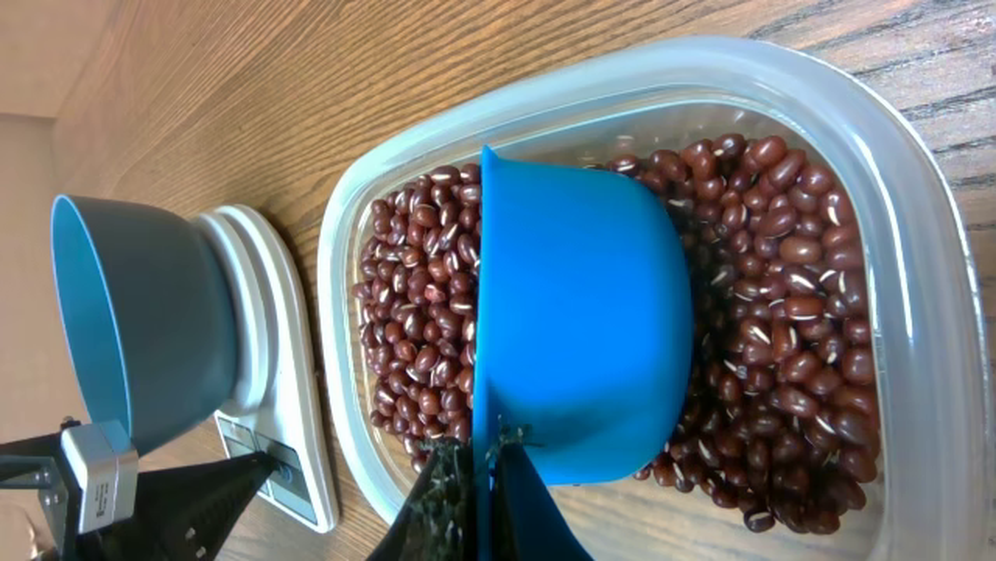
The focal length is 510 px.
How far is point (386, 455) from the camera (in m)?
0.166
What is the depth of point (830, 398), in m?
0.101
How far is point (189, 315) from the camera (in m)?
0.277
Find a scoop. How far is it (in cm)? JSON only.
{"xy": [585, 326], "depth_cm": 9.1}
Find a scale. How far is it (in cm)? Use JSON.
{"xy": [268, 419], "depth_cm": 34.1}
